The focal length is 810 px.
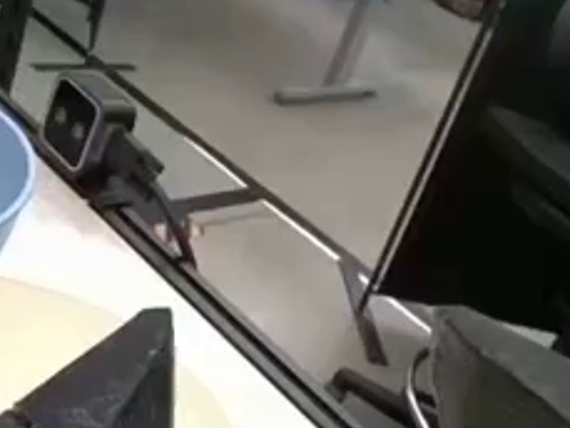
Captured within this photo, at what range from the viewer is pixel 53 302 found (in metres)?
0.24

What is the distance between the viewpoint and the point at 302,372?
0.39 meters

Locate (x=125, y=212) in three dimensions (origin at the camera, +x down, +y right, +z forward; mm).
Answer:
(-1, -88, 438)

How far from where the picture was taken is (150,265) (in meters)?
0.41

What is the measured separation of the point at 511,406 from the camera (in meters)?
0.08

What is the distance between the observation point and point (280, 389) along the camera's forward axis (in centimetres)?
36.9

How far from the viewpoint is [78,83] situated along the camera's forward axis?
1.439ft

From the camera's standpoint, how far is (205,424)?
23.9 cm

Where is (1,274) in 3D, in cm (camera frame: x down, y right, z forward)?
(1.8, -8.5, 23.6)

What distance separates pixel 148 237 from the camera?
43.1cm

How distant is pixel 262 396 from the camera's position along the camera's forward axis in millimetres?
360
